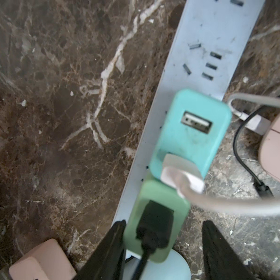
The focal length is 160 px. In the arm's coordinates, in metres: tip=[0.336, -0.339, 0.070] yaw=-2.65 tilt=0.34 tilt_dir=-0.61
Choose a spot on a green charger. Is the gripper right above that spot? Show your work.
Green charger: at (179, 214)
Where the gripper would land: (163, 228)
Gap right in the picture ≈ 0.010 m
Gap up in the picture ≈ 0.022 m
Picture right, in the arm's axes = (cos(yaw), sin(yaw)) = (cos(-2.65), sin(-2.65)) = (-0.882, -0.472)
Picture up, in the arm's axes = (-sin(yaw), cos(yaw)) = (0.472, -0.882)
Move = gap right × picture right + gap up × picture up = 0.010 × (-0.882, -0.472) + 0.022 × (0.472, -0.882) = (0.002, -0.024) m
Target = tip + move = (0.336, -0.339) + (0.002, -0.024) = (0.338, -0.363) m
Length of the move = √(0.002² + (-0.024)²) = 0.024 m
Lined up (within 0.02 m)? 0.024 ≥ 0.02, so no
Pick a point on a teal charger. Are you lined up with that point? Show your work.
Teal charger: at (191, 136)
Where the gripper would land: (163, 228)
Gap right in the picture ≈ 0.015 m
Gap up in the picture ≈ 0.056 m
Picture right, in the arm's axes = (cos(yaw), sin(yaw)) = (cos(-2.65), sin(-2.65)) = (-0.882, -0.472)
Picture up, in the arm's axes = (-sin(yaw), cos(yaw)) = (0.472, -0.882)
Move = gap right × picture right + gap up × picture up = 0.015 × (-0.882, -0.472) + 0.056 × (0.472, -0.882) = (0.013, -0.056) m
Target = tip + move = (0.336, -0.339) + (0.013, -0.056) = (0.349, -0.395) m
Length of the move = √(0.013² + (-0.056)²) = 0.057 m
Lined up (within 0.02 m)? 0.057 ≥ 0.02, so no
